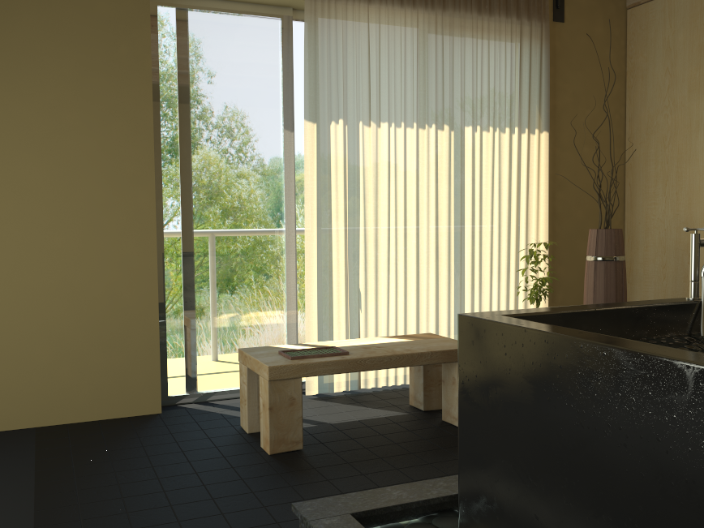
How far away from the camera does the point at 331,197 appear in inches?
166

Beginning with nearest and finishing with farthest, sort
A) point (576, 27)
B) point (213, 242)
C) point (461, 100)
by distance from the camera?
point (213, 242) → point (461, 100) → point (576, 27)

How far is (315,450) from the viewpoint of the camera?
10.7 feet

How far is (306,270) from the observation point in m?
4.19

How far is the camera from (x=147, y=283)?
3.87 meters

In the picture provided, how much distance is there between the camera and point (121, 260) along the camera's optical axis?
12.5ft

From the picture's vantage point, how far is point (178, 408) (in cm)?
404

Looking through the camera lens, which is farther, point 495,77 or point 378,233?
point 495,77

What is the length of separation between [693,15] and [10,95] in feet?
13.3

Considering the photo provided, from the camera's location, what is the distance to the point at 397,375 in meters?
4.45

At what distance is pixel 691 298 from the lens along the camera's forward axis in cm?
248

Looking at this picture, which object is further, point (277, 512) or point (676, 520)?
point (277, 512)

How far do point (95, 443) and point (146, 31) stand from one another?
2128 mm

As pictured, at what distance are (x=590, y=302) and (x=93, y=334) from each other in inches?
110

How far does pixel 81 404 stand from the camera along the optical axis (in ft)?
12.3

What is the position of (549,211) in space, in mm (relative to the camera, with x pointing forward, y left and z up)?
(4912, -1344, 359)

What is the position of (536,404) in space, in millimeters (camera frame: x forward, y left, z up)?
(1839, -471, -358)

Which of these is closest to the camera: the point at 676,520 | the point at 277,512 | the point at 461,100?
the point at 676,520

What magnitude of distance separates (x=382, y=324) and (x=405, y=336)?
460 mm

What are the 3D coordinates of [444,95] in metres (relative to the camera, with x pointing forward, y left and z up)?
(4.49, -0.57, 1.05)

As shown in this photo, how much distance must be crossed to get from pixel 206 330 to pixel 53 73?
5.26 feet

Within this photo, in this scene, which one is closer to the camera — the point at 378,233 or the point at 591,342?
the point at 591,342

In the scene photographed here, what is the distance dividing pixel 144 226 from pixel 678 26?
3603 mm
